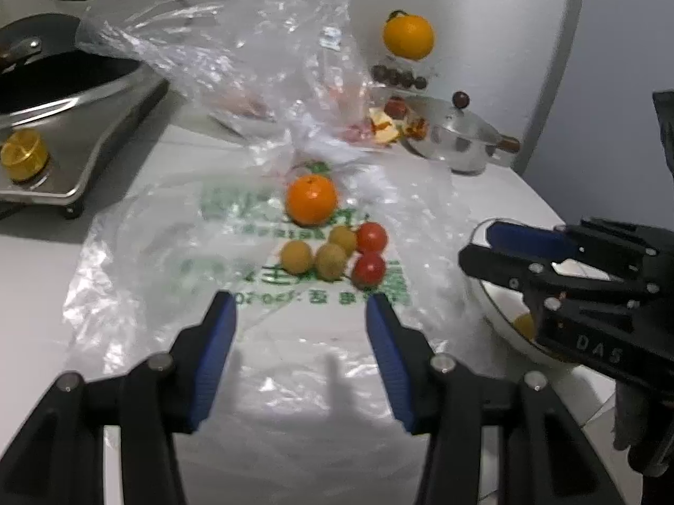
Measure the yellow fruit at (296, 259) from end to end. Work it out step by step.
Physical span ≈ 2.6 cm
Opposite edges: (296, 240), (296, 274)
Span in the image = 274 - 240 = 34 px
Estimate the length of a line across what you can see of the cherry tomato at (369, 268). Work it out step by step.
Physical span ≈ 2.9 cm
Opposite edges: (362, 288), (376, 252)
Span in the image = √((376 - 362)² + (288 - 252)²) = 39 px
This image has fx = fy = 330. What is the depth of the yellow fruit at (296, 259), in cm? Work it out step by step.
Depth = focal length · physical span / span in the image = 330 · 2.6 / 34 = 25.2 cm
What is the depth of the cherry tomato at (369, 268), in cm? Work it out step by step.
Depth = focal length · physical span / span in the image = 330 · 2.9 / 39 = 24.5 cm
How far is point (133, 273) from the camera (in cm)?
19.8
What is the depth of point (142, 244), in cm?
22.3
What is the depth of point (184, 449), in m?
0.129
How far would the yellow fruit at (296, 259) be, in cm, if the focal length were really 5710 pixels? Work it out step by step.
Depth = focal length · physical span / span in the image = 5710 · 2.6 / 34 = 436.6 cm
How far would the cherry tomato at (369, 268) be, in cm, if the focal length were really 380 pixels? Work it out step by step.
Depth = focal length · physical span / span in the image = 380 · 2.9 / 39 = 28.3 cm
